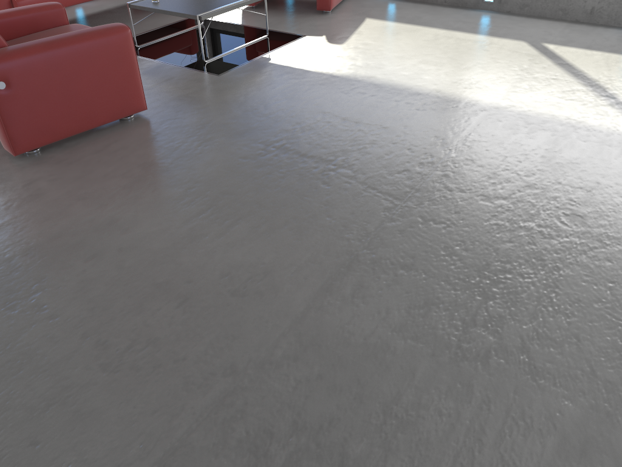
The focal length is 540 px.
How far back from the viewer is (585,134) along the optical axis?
376 centimetres

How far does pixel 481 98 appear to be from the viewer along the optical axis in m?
4.31

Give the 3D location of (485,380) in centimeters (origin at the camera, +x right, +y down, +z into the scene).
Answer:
(67, 57, 207)

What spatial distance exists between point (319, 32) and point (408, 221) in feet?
11.9

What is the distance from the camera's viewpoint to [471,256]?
268cm

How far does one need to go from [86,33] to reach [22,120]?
2.35 feet

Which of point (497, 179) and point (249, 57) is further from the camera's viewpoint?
point (249, 57)

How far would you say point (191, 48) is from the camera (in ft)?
18.0

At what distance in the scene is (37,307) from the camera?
7.99 feet

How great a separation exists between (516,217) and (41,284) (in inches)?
96.6

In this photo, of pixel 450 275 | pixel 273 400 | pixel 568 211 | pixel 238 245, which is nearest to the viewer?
pixel 273 400

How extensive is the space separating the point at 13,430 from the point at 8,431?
0.04 feet

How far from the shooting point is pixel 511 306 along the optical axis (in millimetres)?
2395

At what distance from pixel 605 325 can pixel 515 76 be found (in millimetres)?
3008

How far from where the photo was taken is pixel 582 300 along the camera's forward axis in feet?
7.93

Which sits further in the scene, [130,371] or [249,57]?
[249,57]

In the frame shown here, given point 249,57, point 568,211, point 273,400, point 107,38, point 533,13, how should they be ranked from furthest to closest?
1. point 533,13
2. point 249,57
3. point 107,38
4. point 568,211
5. point 273,400

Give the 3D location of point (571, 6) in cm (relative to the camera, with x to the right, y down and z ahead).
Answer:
(291, -253, 602)

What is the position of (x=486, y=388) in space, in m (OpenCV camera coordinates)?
(0.67, 0.59, 2.04)

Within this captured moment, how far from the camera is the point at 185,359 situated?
218 centimetres

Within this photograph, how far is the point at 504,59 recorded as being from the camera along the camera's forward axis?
5.05 meters

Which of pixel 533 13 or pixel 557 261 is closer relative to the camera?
pixel 557 261

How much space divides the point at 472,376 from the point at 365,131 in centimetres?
220
